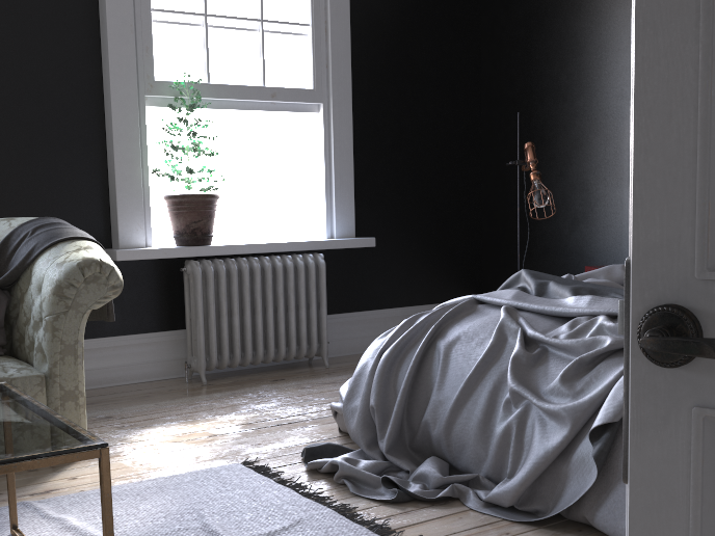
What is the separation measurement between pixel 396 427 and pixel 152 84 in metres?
3.24

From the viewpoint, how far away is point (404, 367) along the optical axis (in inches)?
162

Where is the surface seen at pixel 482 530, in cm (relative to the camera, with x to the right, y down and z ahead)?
(44, 93, 324)

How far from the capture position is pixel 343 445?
445cm

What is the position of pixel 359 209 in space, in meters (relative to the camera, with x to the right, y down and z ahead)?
(0.01, -0.45, 7.16)

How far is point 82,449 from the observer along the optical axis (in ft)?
7.57

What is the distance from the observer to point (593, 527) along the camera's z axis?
323 centimetres

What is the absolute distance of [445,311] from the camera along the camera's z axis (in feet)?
14.2

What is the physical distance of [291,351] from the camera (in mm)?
6449

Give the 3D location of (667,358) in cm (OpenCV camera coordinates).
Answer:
(38, 11, 112)

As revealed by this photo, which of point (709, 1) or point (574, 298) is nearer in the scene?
point (709, 1)

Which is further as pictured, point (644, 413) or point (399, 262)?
point (399, 262)

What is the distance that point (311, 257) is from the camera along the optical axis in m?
6.51

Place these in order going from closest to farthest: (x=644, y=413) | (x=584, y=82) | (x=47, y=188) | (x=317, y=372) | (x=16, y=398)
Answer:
1. (x=644, y=413)
2. (x=16, y=398)
3. (x=47, y=188)
4. (x=317, y=372)
5. (x=584, y=82)

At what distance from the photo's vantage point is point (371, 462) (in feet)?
12.6

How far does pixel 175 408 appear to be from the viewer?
5344 mm

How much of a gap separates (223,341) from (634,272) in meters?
5.15

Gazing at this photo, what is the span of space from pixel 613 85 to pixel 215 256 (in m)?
3.07

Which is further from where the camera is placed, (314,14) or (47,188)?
(314,14)

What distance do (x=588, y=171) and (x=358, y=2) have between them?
2149 millimetres

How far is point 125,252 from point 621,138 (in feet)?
11.6

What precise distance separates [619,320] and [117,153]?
5164 mm

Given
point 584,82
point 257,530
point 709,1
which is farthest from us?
point 584,82
